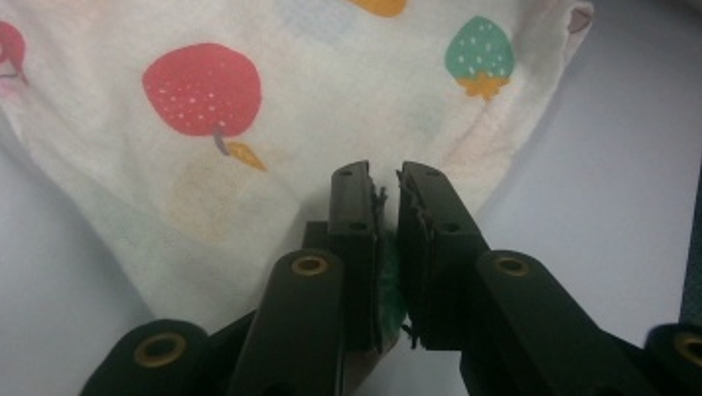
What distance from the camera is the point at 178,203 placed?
11.0 cm

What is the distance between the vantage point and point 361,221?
8.0 cm

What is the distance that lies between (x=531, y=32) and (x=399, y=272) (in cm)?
10.3

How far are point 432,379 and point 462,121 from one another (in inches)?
3.00

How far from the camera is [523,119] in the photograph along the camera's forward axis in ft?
0.45

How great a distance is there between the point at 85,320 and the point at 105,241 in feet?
0.06

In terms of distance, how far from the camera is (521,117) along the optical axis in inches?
5.42

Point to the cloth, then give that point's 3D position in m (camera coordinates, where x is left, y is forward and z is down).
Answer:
(223, 97), at (0.036, 0.121, -0.029)

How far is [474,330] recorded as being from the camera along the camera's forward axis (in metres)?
0.07

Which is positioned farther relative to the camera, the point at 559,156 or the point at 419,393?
the point at 559,156

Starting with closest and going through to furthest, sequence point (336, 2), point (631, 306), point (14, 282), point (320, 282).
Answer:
point (320, 282) → point (14, 282) → point (631, 306) → point (336, 2)

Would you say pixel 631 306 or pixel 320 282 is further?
pixel 631 306

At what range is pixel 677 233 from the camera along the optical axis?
0.428 ft

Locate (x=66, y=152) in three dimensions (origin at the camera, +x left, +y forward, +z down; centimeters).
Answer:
(7.5, 11.0, -1.2)

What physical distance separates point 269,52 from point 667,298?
137mm

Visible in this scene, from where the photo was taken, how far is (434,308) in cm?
7.9

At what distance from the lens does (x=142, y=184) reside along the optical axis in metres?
0.11

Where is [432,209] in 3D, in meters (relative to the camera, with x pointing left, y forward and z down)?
(-0.016, 0.083, 0.002)
